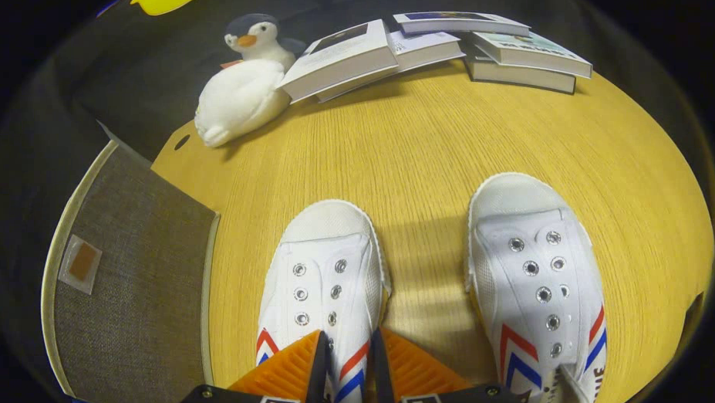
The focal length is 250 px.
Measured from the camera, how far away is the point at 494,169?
0.212m

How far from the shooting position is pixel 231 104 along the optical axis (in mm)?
318

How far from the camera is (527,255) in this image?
11.3 cm

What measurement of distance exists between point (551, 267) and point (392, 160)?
18.6 cm

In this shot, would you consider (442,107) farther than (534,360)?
Yes

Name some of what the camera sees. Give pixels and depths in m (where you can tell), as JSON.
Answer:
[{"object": "plush penguin", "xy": [243, 87], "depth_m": 0.315}, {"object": "yellow wooden tabletop", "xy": [434, 148], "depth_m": 0.247}, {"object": "grey fabric storage box", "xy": [135, 289]}]

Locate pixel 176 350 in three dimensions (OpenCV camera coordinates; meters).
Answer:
(-0.168, 0.149, 0.146)

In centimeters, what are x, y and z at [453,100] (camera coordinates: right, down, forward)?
(12.3, -15.3, 28.7)

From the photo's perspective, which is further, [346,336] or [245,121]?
[245,121]

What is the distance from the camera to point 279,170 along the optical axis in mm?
302

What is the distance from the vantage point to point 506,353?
0.089 meters

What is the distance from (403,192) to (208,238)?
22.4cm

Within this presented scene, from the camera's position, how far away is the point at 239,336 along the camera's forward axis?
18.7cm

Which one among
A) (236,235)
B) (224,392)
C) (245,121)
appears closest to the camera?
(224,392)

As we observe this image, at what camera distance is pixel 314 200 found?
0.831ft

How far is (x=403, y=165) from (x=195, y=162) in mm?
401

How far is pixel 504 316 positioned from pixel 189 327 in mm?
264

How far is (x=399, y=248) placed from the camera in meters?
0.196
